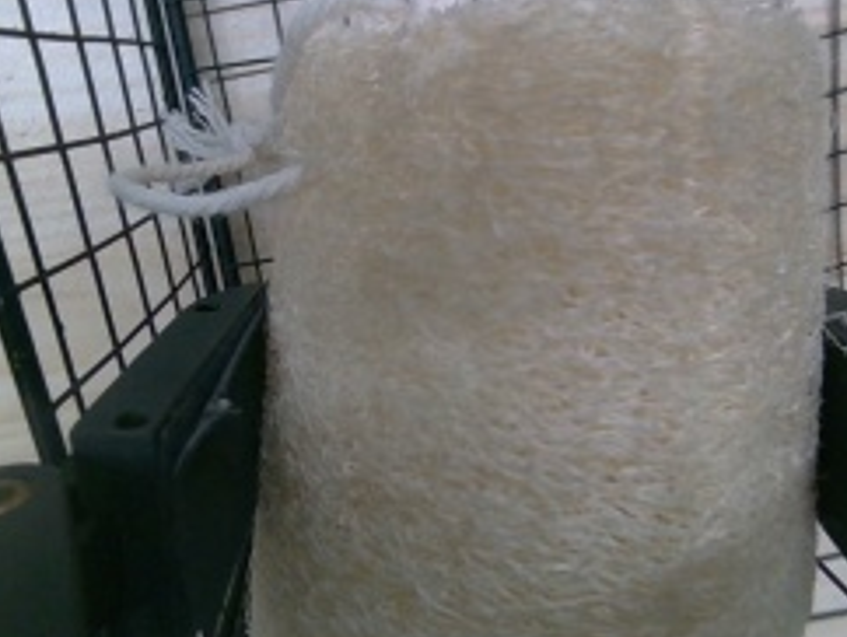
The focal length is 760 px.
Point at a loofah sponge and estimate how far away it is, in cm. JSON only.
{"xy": [547, 229], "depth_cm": 6.9}
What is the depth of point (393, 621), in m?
0.074
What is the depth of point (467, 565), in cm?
7.1
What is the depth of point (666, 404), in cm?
7.0
